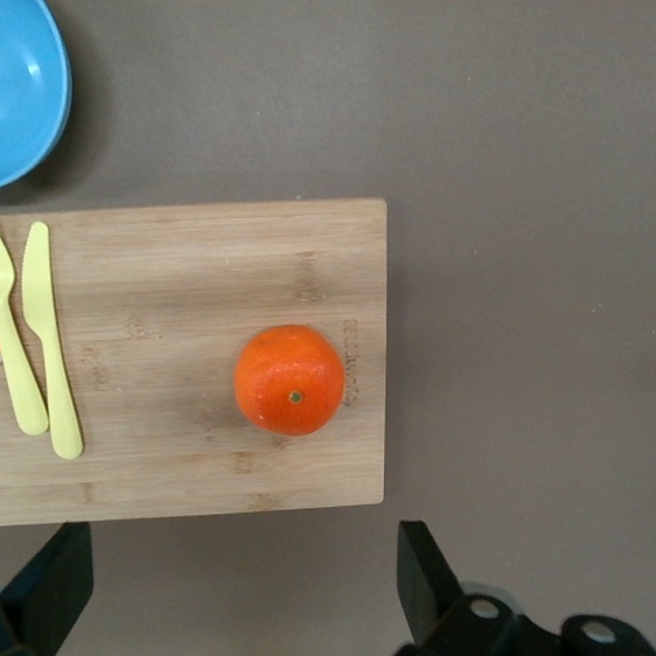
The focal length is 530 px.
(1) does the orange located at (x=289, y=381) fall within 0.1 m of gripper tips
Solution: No
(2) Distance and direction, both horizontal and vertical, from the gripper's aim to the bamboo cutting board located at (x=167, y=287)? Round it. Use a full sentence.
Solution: The lateral and vertical move bringing the gripper in line with the bamboo cutting board is 0.07 m left and 0.08 m up.
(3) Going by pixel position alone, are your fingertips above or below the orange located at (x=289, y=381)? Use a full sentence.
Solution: In the photo, the fingertips are below the orange located at (x=289, y=381).
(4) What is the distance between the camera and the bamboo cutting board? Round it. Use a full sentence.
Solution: In this image, the depth of the bamboo cutting board is roughly 0.37 m.
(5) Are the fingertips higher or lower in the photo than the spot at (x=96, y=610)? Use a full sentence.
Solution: In the photo, the fingertips appear higher than the spot at (x=96, y=610).
